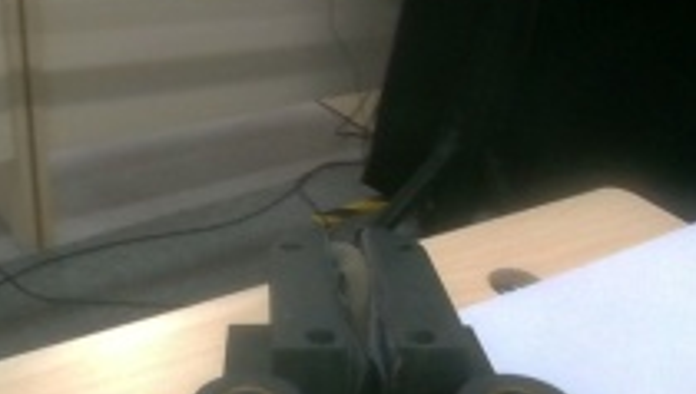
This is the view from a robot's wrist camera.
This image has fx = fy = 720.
1. Which one is more in the foreground, the point at 263,306 or the point at 475,134?
the point at 263,306
2. Now find how far the point at 508,147 is from the point at 611,203. Report lengths in meters.
0.96 m
3. Estimate how far the point at 263,306 lies from the point at 508,28 in the physical scene. Report lengths in meters.
1.17 m
4. I want to know how far the point at 508,28 is from the camera. Report lengths in meters.
1.54 m
5. Is the point at 508,147 set back farther from the camera than the point at 611,203? (yes/no)
yes
6. So how far is the point at 48,167 from the point at 475,134? Report lengths in meters.
0.94 m
